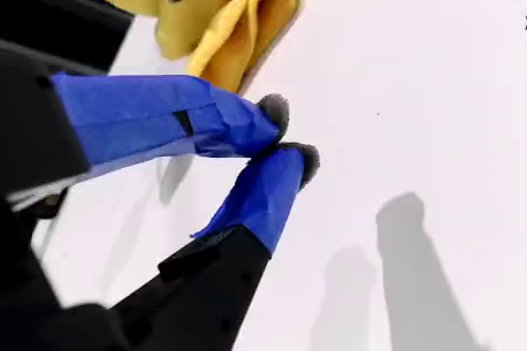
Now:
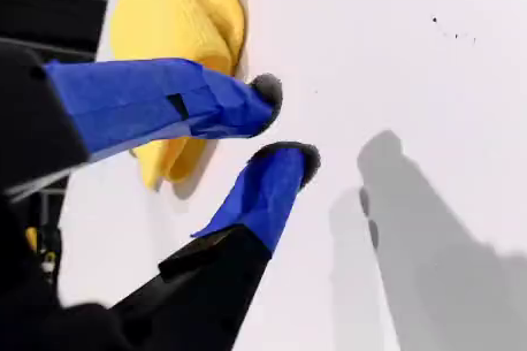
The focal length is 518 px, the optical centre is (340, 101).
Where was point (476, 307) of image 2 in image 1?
out of view
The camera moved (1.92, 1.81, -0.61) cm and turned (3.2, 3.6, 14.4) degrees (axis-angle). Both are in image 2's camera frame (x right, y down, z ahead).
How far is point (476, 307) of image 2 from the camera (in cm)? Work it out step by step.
In image 1: out of view, so can't triangulate
Estimated depth ≈ 12.2 cm
